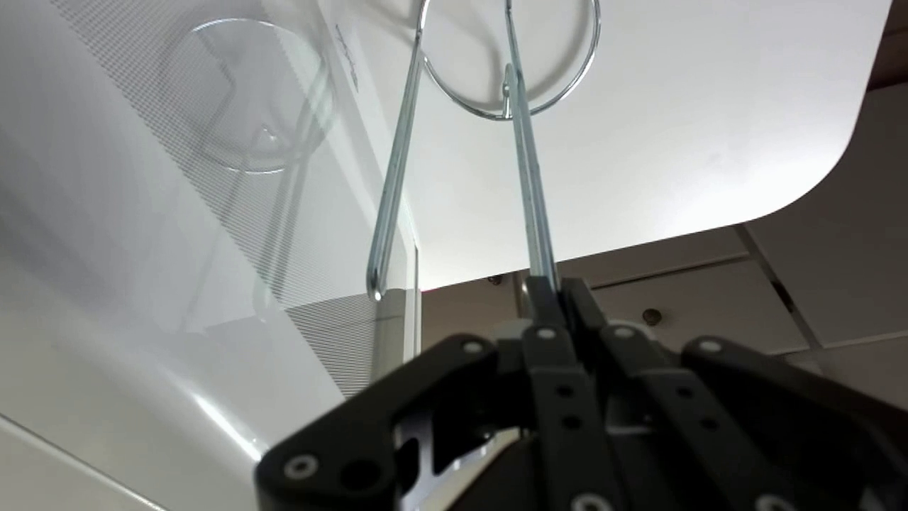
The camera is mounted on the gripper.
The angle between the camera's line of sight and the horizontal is 46°.
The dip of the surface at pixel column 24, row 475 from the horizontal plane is 3°.
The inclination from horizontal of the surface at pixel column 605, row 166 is 0°.
